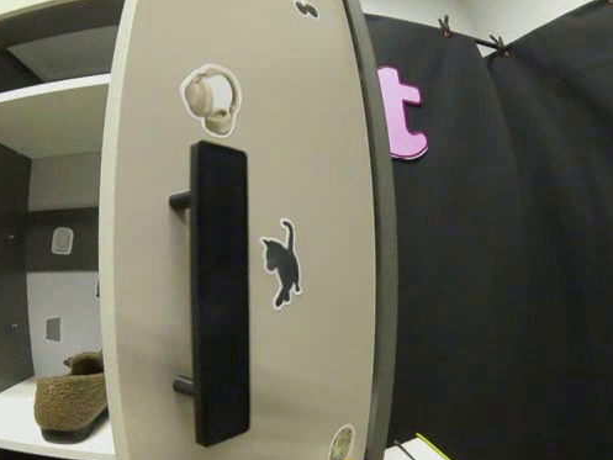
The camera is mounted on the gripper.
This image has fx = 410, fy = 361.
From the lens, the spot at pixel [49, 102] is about 0.414 m away.
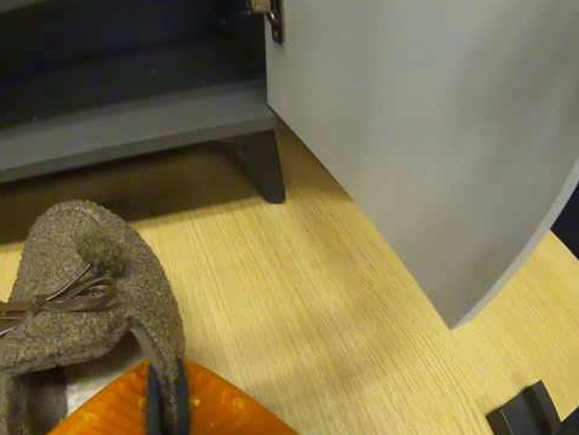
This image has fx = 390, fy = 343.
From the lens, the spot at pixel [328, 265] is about 0.394 m away.
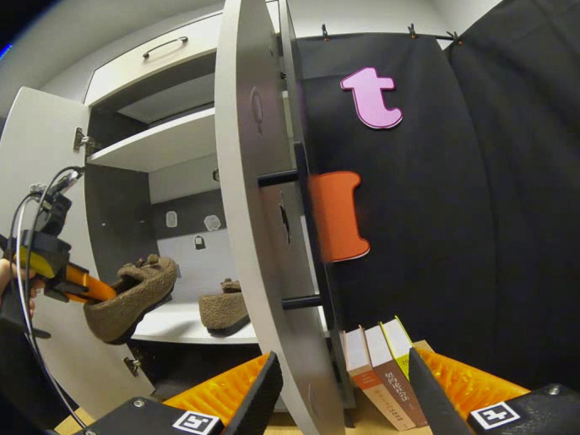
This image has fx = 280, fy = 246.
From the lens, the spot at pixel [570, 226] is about 0.466 m away.
